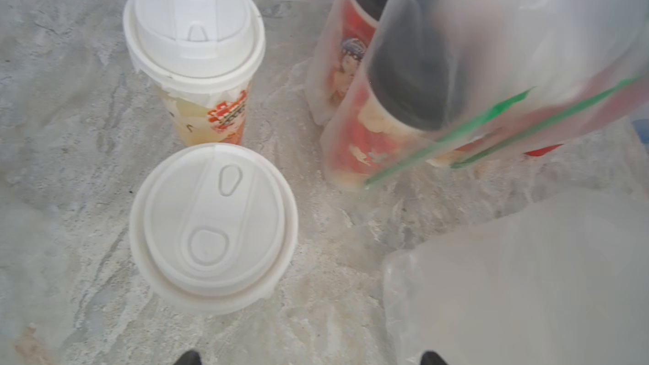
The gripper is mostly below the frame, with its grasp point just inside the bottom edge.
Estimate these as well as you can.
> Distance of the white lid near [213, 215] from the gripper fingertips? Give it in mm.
90
